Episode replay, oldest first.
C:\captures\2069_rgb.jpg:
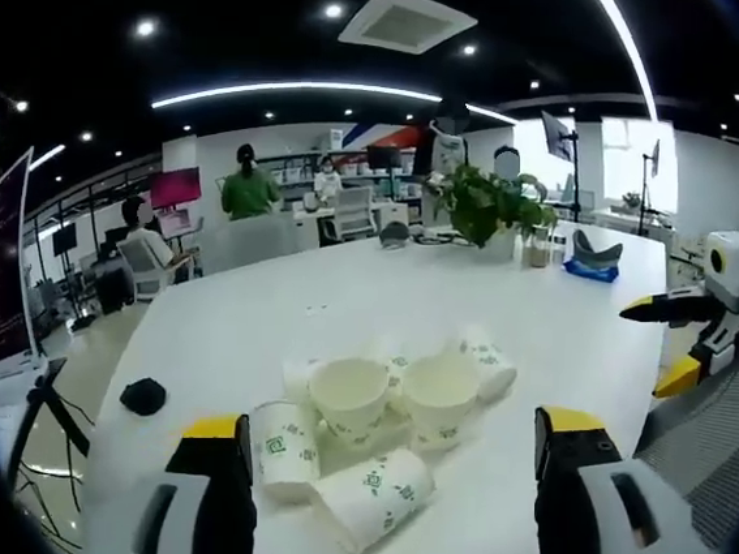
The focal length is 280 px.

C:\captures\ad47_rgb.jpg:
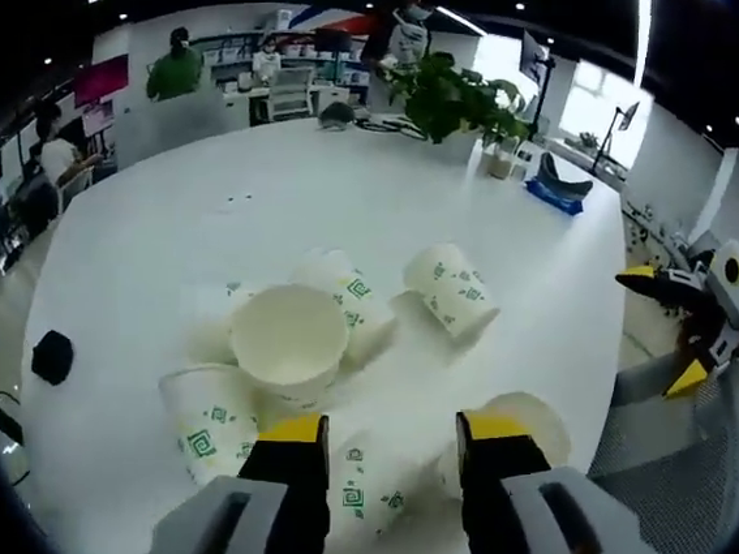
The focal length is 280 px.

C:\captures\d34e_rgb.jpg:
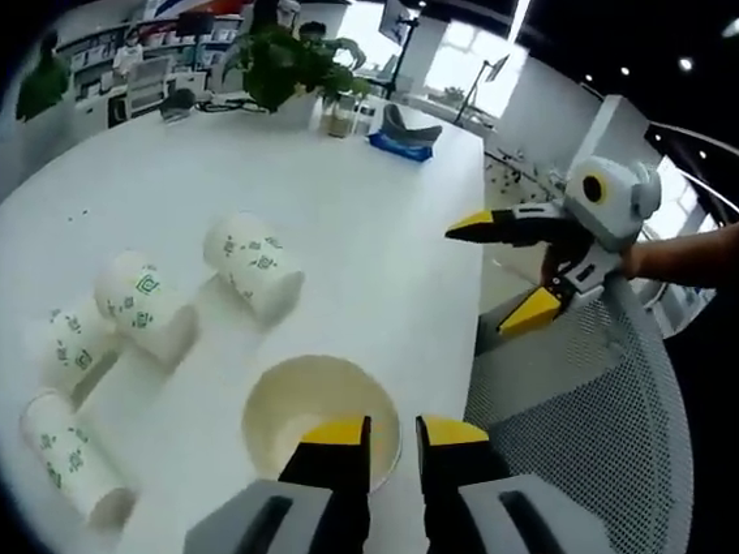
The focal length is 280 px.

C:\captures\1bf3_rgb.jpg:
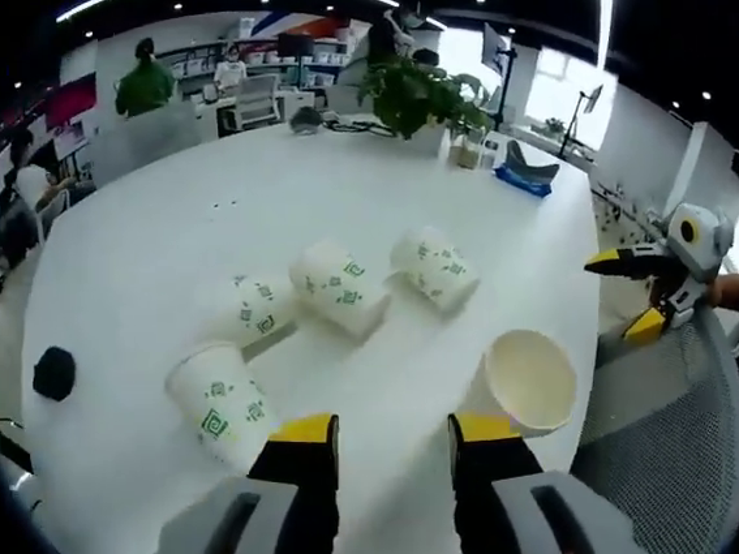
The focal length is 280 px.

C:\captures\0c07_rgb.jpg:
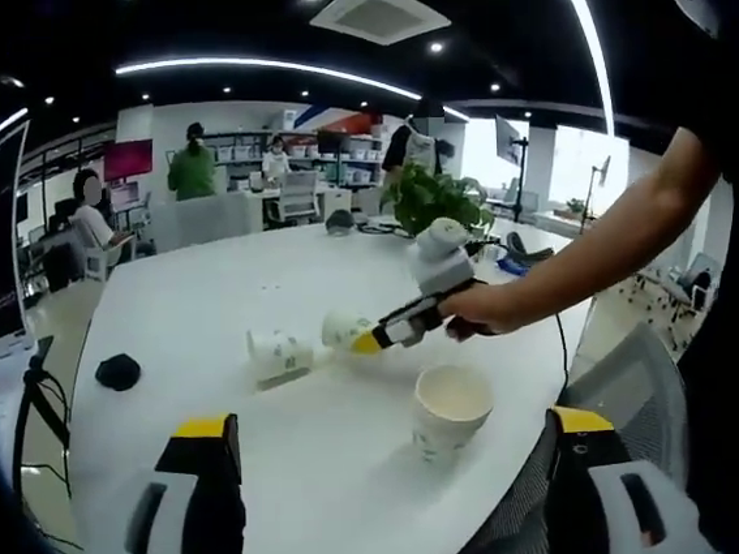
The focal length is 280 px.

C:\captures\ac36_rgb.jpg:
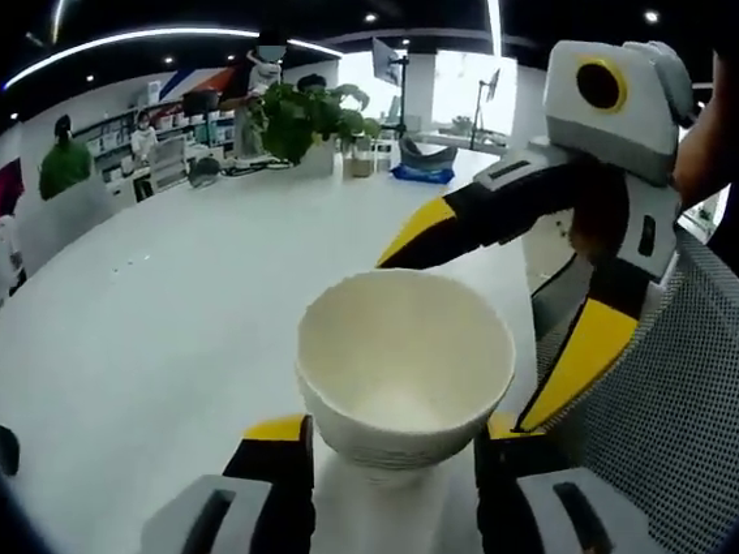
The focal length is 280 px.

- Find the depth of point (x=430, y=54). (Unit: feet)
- 13.7 ft.
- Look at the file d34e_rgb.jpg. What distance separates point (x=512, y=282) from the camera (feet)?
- 6.4 ft.
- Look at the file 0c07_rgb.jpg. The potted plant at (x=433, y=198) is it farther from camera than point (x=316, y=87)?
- No.
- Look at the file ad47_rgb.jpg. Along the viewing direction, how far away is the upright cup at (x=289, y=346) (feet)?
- 0.5 ft.
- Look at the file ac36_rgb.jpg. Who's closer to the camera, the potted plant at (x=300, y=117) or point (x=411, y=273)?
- Point (x=411, y=273).
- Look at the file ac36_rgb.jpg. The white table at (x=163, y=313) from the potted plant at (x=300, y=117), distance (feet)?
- 1.8 ft.
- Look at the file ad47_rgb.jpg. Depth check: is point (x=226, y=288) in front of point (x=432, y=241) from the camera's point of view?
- Yes.
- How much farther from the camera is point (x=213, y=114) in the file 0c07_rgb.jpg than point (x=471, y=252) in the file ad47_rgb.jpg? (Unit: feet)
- 11.3 ft.
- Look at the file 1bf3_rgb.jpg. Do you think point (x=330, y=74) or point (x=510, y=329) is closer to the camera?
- Point (x=510, y=329).
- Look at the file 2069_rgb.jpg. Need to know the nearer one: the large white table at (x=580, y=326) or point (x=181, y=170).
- The large white table at (x=580, y=326).
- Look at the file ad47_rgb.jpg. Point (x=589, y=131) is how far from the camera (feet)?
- 10.7 ft.
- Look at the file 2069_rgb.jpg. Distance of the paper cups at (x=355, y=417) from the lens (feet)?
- 0.7 ft.
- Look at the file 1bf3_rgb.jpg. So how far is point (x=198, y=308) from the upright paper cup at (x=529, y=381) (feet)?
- 1.0 ft.
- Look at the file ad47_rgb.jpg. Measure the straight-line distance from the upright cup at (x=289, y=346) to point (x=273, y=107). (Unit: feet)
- 9.4 ft.
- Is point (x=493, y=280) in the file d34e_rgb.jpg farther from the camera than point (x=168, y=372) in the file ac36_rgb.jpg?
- Yes.
